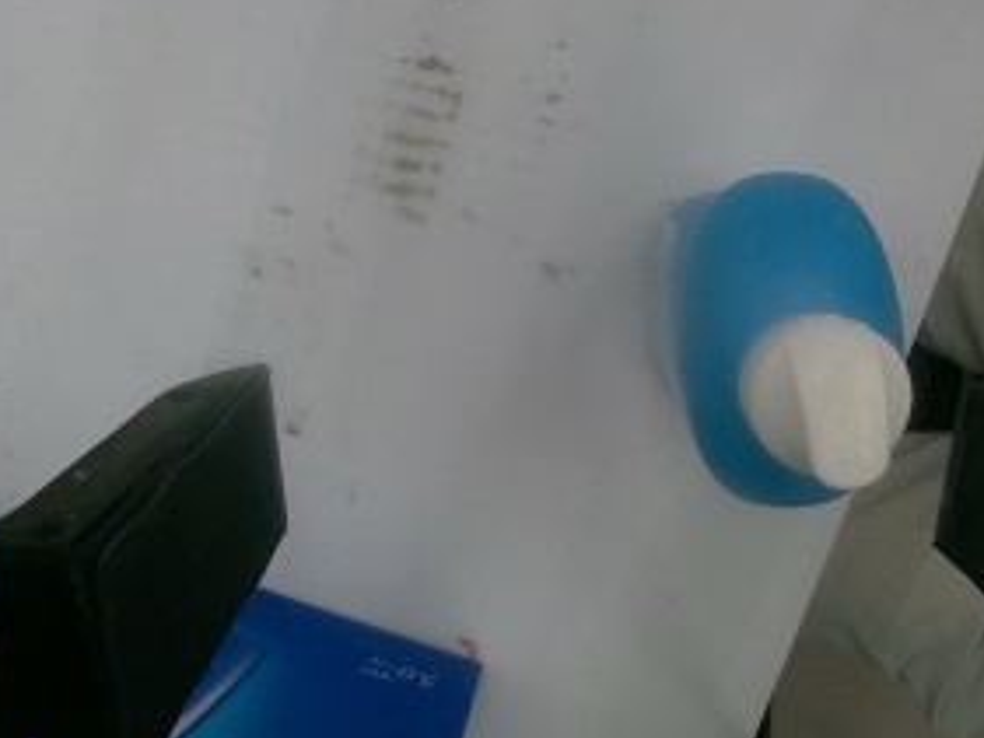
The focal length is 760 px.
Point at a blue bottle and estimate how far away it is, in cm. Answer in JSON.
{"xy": [786, 320], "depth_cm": 16.6}
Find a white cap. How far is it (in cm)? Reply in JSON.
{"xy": [824, 386], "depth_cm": 14.8}
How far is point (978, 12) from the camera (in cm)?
31.4
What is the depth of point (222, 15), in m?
0.338
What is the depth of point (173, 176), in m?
0.351
